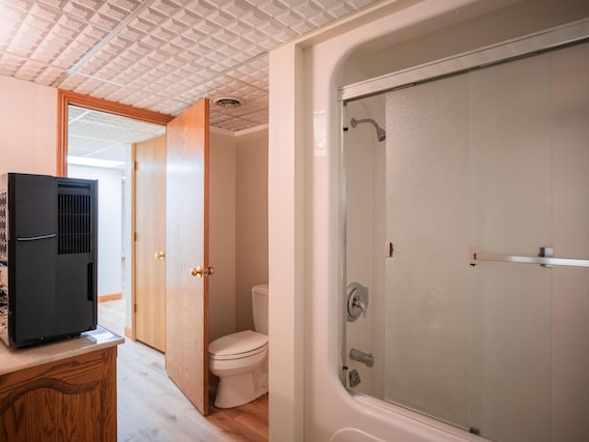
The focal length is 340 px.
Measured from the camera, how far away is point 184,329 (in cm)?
242

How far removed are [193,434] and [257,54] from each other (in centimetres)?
222

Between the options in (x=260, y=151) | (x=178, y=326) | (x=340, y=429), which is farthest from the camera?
(x=260, y=151)

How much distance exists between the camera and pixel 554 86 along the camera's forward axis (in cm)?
154

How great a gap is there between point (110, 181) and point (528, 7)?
565cm

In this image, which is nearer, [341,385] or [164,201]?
[341,385]

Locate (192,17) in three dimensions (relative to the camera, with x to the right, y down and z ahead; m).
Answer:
(-0.43, -0.86, 1.42)

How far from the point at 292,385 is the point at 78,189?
4.14 ft

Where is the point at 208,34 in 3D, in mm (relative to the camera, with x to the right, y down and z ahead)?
(-396, -861, 1553)

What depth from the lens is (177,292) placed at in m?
2.51

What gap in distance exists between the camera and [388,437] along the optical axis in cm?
137

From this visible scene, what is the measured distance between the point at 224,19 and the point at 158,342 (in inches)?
118

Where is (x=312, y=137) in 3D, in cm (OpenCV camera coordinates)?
(9, -41, 165)

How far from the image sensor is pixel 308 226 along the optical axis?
1.66 metres

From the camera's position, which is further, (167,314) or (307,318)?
(167,314)

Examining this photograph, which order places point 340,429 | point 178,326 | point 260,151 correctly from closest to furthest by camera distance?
1. point 340,429
2. point 178,326
3. point 260,151

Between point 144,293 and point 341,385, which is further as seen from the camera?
point 144,293

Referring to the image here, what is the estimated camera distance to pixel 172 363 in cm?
264

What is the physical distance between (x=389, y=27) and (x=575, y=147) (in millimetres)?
984

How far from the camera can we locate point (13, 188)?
109 centimetres

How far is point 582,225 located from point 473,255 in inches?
18.1

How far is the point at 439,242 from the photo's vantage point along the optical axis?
187 centimetres

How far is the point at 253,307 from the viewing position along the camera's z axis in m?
2.89
